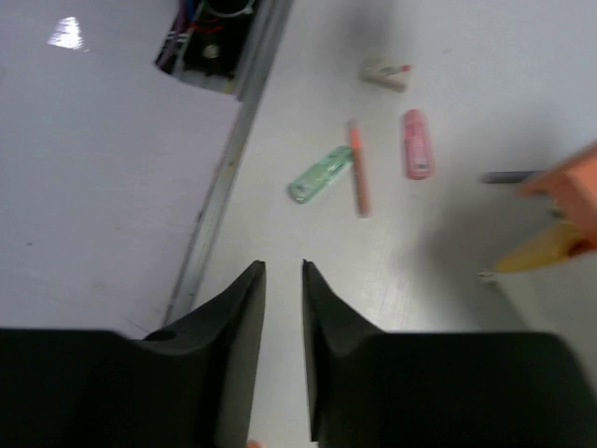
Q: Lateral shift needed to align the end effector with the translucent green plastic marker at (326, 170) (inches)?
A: 1.5 in to the right
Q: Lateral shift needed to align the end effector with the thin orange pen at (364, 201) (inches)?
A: 3.1 in to the right
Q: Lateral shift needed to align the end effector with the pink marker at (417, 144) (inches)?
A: 5.5 in to the right
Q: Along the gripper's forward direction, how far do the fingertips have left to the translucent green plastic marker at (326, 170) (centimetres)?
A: 23.7 cm
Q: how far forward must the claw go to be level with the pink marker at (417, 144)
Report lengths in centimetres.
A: 26.0 cm
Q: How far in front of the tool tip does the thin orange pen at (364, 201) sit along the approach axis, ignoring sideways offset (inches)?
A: 8.1 in
